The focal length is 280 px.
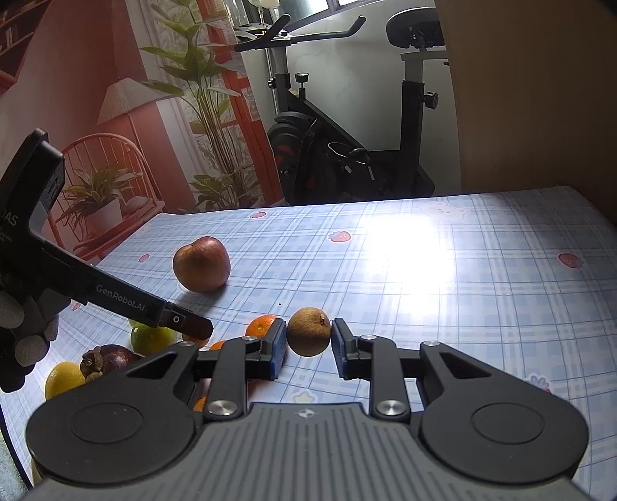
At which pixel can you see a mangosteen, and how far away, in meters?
(110, 358), 0.184 meters

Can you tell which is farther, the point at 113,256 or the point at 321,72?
the point at 321,72

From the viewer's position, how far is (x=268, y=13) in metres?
1.22

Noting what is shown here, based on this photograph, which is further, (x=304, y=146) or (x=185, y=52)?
(x=304, y=146)

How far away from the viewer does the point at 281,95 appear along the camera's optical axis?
42.29 inches

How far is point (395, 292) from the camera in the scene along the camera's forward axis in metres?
0.25

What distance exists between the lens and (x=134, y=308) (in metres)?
0.15

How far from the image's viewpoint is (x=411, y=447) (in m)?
0.04

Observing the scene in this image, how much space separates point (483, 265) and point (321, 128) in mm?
946

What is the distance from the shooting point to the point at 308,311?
0.14 meters

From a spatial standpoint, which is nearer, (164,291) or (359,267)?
(359,267)

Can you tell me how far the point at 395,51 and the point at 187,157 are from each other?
0.91 metres

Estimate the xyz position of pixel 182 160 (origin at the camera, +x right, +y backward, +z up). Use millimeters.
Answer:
(-439, -944, 342)

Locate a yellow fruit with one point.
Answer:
(64, 380)

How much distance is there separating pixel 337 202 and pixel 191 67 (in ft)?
2.73

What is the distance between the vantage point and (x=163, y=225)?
0.58 metres

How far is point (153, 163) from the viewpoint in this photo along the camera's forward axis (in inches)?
34.46

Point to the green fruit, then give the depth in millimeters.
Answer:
[152,338], 229 millimeters

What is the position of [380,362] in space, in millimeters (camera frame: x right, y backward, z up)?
(23, -80, -32)

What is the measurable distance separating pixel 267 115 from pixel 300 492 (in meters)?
1.39
